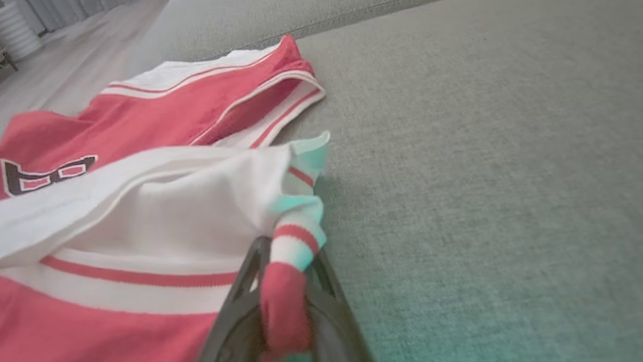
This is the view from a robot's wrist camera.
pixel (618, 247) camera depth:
111 millimetres.
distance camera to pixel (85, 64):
1978 millimetres.
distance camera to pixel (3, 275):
115 millimetres.
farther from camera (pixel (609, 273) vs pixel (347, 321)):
Pixel (609, 273).
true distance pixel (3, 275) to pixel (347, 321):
132 millimetres.
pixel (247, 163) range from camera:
103 millimetres.
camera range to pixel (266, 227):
96 millimetres.
